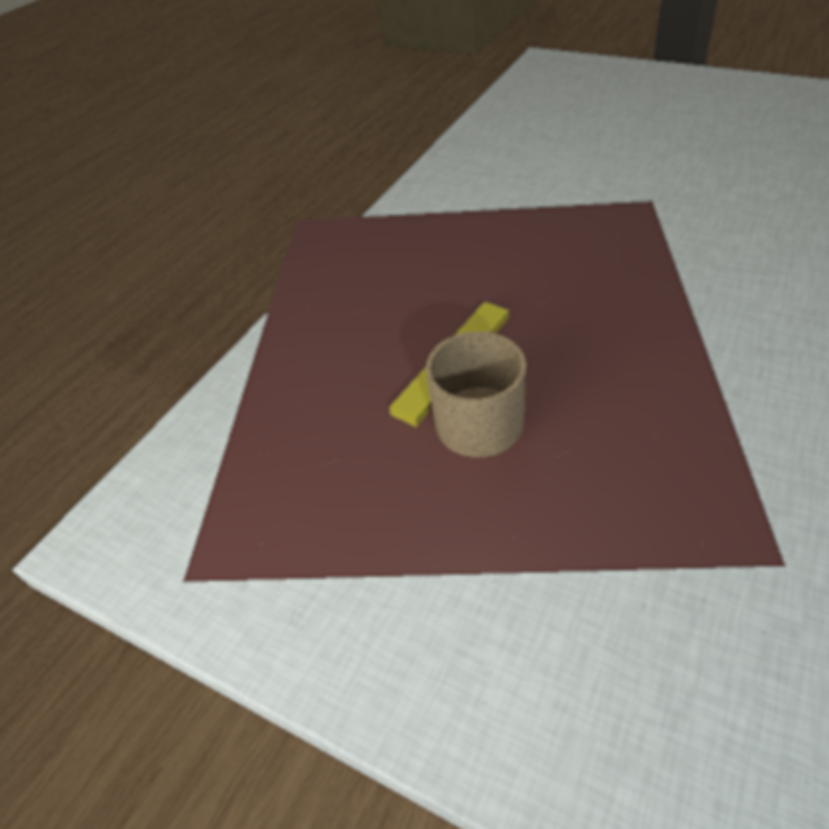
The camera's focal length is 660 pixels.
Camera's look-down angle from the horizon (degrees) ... 49
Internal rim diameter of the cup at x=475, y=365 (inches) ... 2.8
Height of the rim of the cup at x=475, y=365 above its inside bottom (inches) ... 2.5
